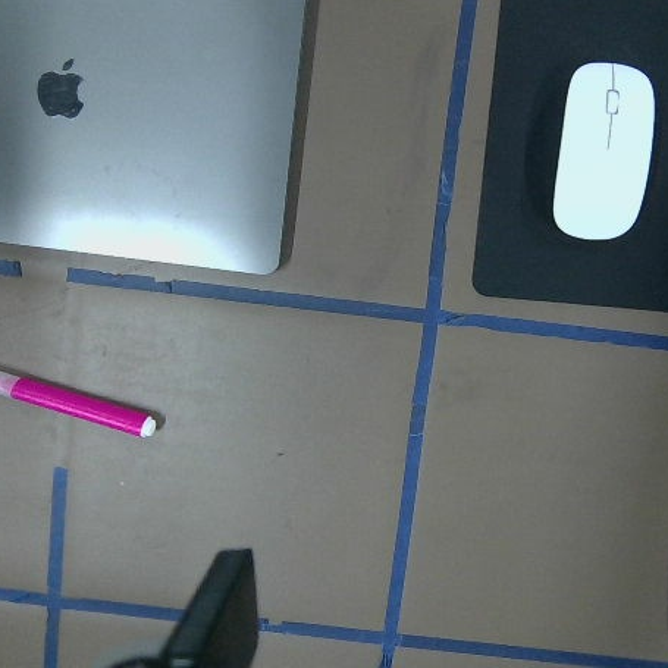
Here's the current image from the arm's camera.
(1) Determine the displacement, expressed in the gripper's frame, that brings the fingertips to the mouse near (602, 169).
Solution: right 11.1cm, up 12.0cm and forward 29.0cm
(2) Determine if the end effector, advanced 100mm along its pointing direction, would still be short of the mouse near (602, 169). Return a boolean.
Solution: true
